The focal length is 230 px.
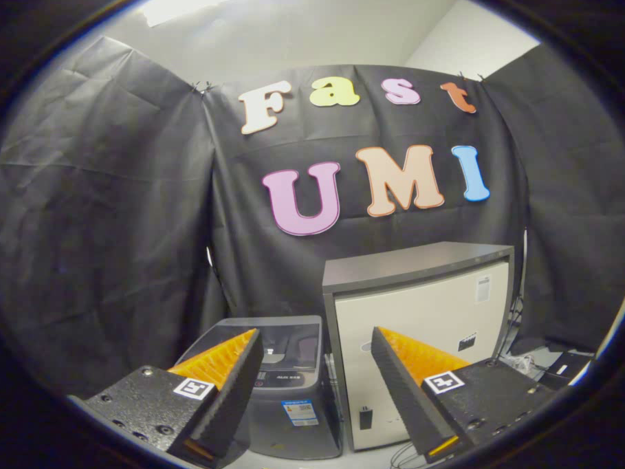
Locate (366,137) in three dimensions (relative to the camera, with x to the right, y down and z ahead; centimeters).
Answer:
(18.5, -39.1, 71.1)

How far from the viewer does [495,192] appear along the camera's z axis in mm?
664

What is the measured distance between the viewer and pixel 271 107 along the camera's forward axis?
722 millimetres

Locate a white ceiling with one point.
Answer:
[314, 30]

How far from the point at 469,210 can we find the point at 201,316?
106.9cm

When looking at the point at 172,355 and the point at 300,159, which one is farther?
the point at 300,159

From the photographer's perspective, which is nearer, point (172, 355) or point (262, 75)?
point (172, 355)

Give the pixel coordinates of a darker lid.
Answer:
(279, 335)

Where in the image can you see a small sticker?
[299, 412]

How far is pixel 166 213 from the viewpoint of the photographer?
59.7cm

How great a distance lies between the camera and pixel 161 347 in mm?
461

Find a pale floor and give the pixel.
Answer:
(327, 466)

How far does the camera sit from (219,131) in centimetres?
75.7

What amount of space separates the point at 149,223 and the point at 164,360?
464 millimetres

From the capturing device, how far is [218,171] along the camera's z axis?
0.77 meters

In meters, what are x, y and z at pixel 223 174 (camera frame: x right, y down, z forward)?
(-0.331, -0.255, 0.762)

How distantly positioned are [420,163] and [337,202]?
1.121 feet

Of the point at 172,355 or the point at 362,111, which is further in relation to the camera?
the point at 362,111

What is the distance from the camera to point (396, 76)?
694 millimetres

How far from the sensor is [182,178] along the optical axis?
0.67 meters

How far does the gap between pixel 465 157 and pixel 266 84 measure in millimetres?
867

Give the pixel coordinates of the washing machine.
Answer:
(287, 388)

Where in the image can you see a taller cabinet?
[425, 340]
